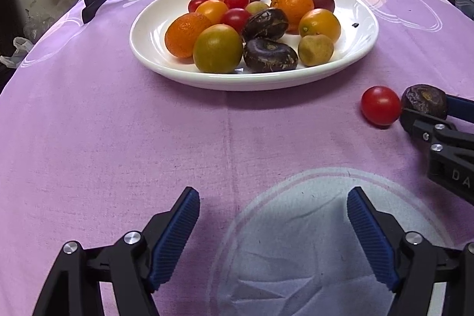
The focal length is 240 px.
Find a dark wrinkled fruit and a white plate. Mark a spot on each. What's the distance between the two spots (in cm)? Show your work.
Dark wrinkled fruit: pixel (264, 55), depth ~ 16.2 cm
White plate: pixel (147, 33), depth ~ 20.4 cm
Difference across the image ~ 13.3 cm
Depth difference = 20.4 - 16.2 = 4.2 cm
Distance = sqrt(difference across the image**2 + depth difference**2) = sqrt(13.3**2 + 4.2**2) = 13.9 cm
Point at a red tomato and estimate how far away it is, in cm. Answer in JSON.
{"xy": [381, 104], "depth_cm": 15.3}
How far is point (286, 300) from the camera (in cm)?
9.9
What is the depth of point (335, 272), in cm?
10.8
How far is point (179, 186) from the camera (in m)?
0.14
